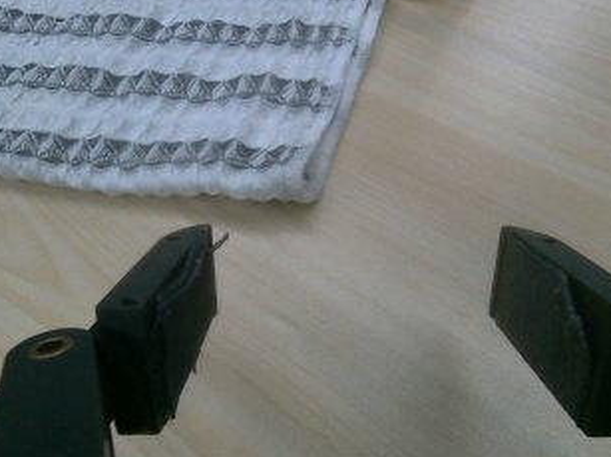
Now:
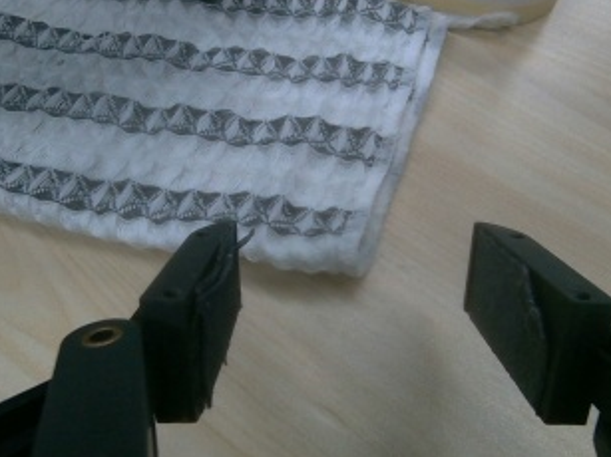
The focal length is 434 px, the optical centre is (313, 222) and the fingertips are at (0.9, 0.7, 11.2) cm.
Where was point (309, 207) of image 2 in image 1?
[262, 148]
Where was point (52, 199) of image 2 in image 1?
[32, 155]
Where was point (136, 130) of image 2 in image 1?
[107, 95]
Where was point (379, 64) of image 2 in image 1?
[325, 26]
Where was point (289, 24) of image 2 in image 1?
out of view
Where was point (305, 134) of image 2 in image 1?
[258, 88]
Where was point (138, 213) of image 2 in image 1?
[110, 163]
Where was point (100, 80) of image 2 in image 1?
[73, 55]
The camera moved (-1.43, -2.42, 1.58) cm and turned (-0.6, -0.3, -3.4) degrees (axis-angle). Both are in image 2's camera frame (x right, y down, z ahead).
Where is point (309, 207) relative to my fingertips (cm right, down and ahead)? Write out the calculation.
Match in image 1: (262, 148)
Lens distortion: small
With the camera's turn undone = (262, 148) rotated by (0.6, 0.3, 3.4) degrees = (269, 141)
Shift in y = 141 - 207 = -66 px
Pixels from centre = 141 - 222 = -81 px
Depth = (focal length * move down - pixels from centre * move ahead) / shift = (434 * (-2.42) - (-81) * 1.58) / (-66) = (-1050.28 - (-127.98)) / (-66) = -922.3 / (-66) = 14.0 cm
Right of the camera = (x - centre x) * depth / focal length = (309 - 313) * 14.0 / 434 = -0.1 cm
Down from the camera = (y - centre y) * depth / focal length = (207 - 222) * 14.0 / 434 = -0.5 cm
Offset = (right, down, depth) - fingertips = (-0.1, -0.5, 14.0) - (0.9, 0.7, 11.2) = (-1.0, -1.2, 2.8) cm
Between the fingers? no
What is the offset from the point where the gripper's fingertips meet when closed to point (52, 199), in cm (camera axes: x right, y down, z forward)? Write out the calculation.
Match in image 1: (32, 155)
Lens distortion: small
With the camera's turn undone = (32, 155) rotated by (0.6, 0.3, 3.4) degrees = (39, 134)
Shift in y = 134 - 199 = -65 px
Pixels from centre = 134 - 222 = -88 px
Depth = (focal length * move down - pixels from centre * move ahead) / shift = (434 * (-2.42) - (-88) * 1.58) / (-65) = (-1050.28 - (-139.04)) / (-65) = -911.24 / (-65) = 14.0 cm
Right of the camera = (x - centre x) * depth / focal length = (52 - 313) * 14.0 / 434 = -8.4 cm
Down from the camera = (y - centre y) * depth / focal length = (199 - 222) * 14.0 / 434 = -0.7 cm
Offset = (right, down, depth) - fingertips = (-8.4, -0.7, 14.0) - (0.9, 0.7, 11.2) = (-9.3, -1.4, 2.8) cm
Between the fingers? no
